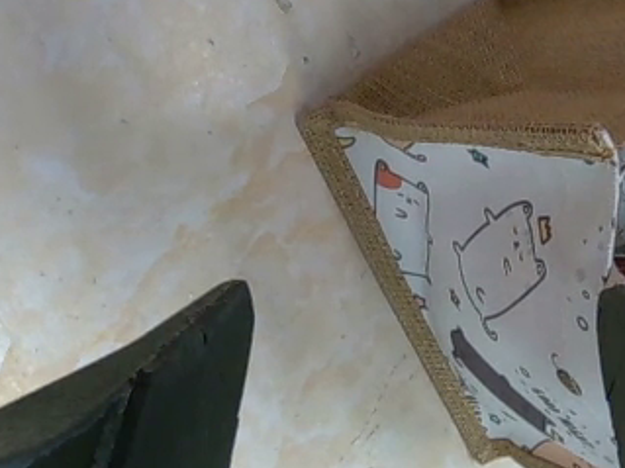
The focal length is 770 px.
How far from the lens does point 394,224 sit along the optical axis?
1.084 ft

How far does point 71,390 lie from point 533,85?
0.241m

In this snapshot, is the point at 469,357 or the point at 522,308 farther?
the point at 469,357

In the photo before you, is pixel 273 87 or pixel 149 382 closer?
pixel 149 382

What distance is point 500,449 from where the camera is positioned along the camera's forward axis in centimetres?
40.0

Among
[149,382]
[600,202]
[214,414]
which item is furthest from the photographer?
[600,202]

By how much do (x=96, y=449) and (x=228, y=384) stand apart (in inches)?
2.05

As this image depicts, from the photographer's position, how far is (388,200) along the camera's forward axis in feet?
1.065

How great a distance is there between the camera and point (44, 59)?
0.900ft

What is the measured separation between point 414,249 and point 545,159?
11.1cm

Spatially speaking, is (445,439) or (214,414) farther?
(445,439)

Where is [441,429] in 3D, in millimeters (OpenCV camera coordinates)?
(68, 102, 397)

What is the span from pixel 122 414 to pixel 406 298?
10.84 inches

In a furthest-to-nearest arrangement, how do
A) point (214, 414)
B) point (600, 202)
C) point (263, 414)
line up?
point (263, 414)
point (600, 202)
point (214, 414)

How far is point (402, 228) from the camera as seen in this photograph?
32.6 centimetres

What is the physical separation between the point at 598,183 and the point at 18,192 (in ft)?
0.633

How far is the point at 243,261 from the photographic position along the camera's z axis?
324 millimetres

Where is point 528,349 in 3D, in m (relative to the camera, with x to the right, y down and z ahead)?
(0.077, 0.042, 0.269)

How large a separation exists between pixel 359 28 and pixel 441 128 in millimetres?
97

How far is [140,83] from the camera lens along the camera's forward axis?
292 millimetres

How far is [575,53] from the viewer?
295 mm

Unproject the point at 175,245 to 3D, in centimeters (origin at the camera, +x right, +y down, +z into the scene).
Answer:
(-5.2, 0.4, 30.8)

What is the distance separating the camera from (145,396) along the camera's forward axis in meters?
0.099
